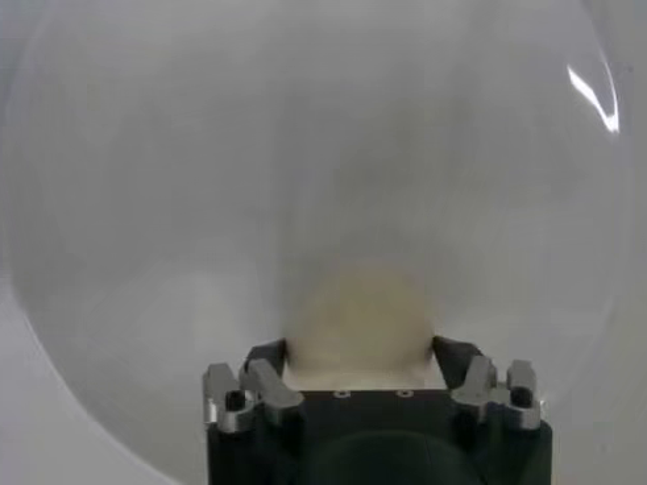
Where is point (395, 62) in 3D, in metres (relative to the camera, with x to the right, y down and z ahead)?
(0.038, -0.093, 0.225)

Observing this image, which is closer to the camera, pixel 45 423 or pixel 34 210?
pixel 34 210

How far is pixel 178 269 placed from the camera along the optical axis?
216 mm

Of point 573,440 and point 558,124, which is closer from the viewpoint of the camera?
point 558,124

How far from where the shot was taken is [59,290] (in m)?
0.205

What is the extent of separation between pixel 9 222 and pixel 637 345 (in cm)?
37.4

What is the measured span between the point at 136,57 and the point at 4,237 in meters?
0.102

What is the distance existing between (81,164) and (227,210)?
67 millimetres

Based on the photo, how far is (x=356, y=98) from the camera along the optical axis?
225mm

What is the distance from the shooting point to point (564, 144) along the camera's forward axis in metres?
0.243

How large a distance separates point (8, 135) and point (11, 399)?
126 millimetres

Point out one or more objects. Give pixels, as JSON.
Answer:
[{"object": "baozi", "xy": [360, 315]}]

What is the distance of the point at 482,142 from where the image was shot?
24.0cm

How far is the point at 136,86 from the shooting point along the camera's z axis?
0.201 metres

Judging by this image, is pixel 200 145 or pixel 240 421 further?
pixel 200 145

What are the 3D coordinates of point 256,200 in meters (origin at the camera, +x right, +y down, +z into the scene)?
(-0.033, -0.021, 0.221)

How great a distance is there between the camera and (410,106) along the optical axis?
0.230 meters

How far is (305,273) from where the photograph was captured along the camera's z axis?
22.8cm
